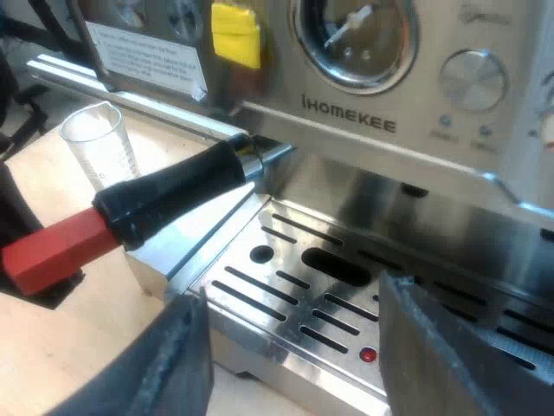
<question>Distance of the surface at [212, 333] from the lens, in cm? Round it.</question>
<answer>38 centimetres.</answer>
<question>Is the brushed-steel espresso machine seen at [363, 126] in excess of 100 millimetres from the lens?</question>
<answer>Yes.</answer>
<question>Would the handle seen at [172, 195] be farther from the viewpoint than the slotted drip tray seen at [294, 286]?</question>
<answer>No.</answer>
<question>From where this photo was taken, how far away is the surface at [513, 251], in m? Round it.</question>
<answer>0.34 metres.</answer>
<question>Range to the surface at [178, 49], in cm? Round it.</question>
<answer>22 centimetres.</answer>
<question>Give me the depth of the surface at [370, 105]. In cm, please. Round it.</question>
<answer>18 centimetres.</answer>
